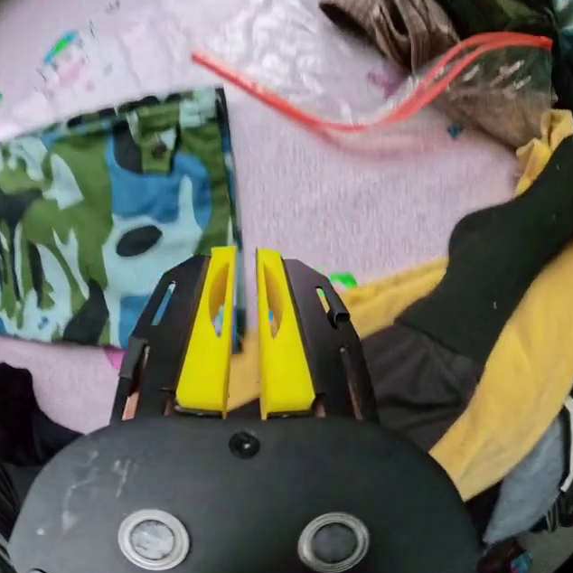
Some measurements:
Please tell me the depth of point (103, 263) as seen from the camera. 0.264 meters.
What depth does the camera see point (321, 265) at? 0.300 meters.
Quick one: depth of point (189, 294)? 0.085 meters.
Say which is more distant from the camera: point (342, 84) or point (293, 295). Point (342, 84).
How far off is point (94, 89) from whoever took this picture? 0.221 meters.
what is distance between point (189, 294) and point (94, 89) 0.395 meters.
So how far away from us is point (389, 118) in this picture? 0.248 meters.
